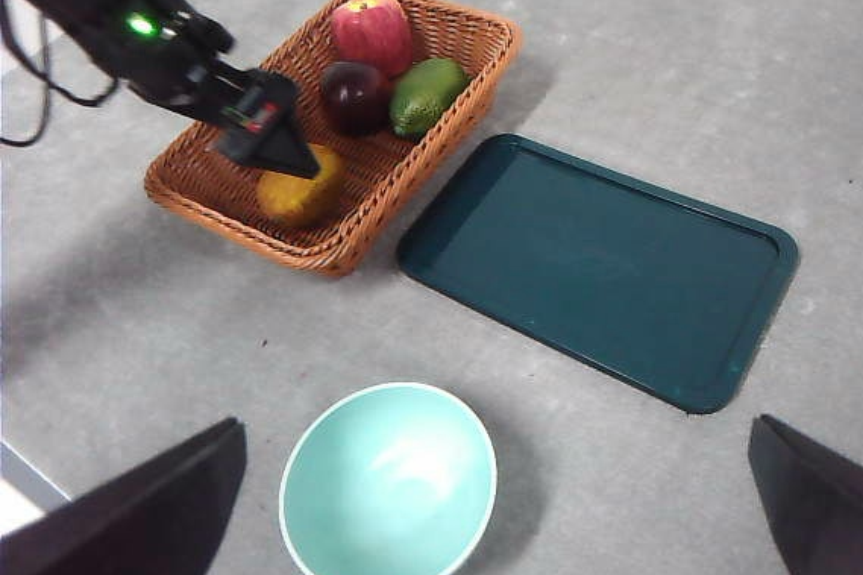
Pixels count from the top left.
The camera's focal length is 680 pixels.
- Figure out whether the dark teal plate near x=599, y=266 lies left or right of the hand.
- It's right for the dark teal plate near x=599, y=266.
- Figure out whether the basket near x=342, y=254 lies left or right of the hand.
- It's left for the basket near x=342, y=254.
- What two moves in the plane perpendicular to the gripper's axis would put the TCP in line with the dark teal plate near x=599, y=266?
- You'd move 7.6 cm to the right and 10.5 cm down.
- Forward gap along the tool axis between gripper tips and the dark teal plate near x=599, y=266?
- 36.8 cm.
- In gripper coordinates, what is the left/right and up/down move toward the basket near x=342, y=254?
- The in-plane displacement from the gripper axis to the basket near x=342, y=254 amounts to 10.6 cm to the left and 8.4 cm down.
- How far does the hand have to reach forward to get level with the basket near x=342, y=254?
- Close to 33.6 cm.
